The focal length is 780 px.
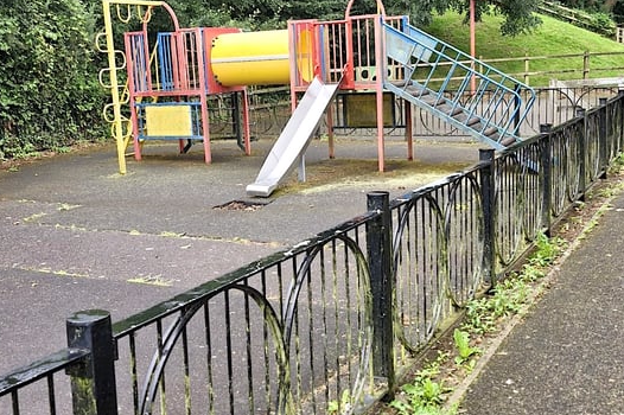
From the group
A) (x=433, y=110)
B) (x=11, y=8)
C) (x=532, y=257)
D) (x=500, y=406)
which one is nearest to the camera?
(x=500, y=406)

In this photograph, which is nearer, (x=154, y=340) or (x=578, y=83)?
(x=154, y=340)

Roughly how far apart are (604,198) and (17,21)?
1217 centimetres

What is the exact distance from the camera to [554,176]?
7.23m

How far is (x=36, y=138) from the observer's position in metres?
16.5

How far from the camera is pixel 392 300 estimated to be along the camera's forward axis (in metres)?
3.83

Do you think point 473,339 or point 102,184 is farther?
point 102,184

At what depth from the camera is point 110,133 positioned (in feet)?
60.8

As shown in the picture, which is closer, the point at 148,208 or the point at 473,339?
the point at 473,339

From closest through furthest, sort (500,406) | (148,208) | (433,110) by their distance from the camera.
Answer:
1. (500,406)
2. (148,208)
3. (433,110)

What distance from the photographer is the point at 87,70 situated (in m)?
18.2

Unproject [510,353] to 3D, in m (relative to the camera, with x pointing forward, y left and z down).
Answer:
(4.47, -1.13, 0.84)

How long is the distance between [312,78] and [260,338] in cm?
840

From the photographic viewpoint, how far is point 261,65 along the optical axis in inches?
544

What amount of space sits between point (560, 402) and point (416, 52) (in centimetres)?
930

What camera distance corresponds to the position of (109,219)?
909cm

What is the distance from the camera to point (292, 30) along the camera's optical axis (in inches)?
502

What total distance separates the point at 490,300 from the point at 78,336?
149 inches

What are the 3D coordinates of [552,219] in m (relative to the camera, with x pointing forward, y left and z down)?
(7.24, -2.24, 0.12)

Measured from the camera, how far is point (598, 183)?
375 inches

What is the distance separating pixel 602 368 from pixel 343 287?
2.15 m

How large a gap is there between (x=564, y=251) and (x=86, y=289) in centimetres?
395

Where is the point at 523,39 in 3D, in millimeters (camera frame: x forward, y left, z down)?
(33227, -9088, -7204)
